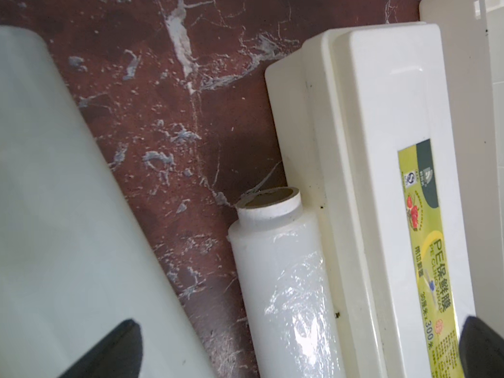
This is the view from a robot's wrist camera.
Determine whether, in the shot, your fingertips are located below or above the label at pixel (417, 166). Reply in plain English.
In the shot, the fingertips are below the label at pixel (417, 166).

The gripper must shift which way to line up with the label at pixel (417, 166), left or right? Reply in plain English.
For alignment with the label at pixel (417, 166), the direction of travel is right.

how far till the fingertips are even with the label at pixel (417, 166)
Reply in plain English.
The forward distance from the fingertips along the gripper's axis to the label at pixel (417, 166) is 9.5 cm.

